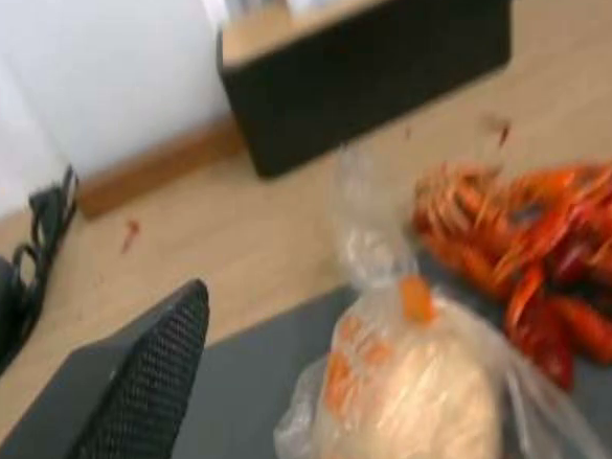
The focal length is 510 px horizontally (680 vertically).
1. Work out how far pixel 72,133 is from the camera's viewpoint. Answer in centimeters. Round it. Spell it out.
fifty-seven centimetres
2. distance camera pixel 606,382
Answer in centimeters. Round it. Spell it out.
twenty-six centimetres
3. Checking: how far is pixel 263,452 from my camera right now, in centimeters? Round it. Spell it out.
thirty-one centimetres
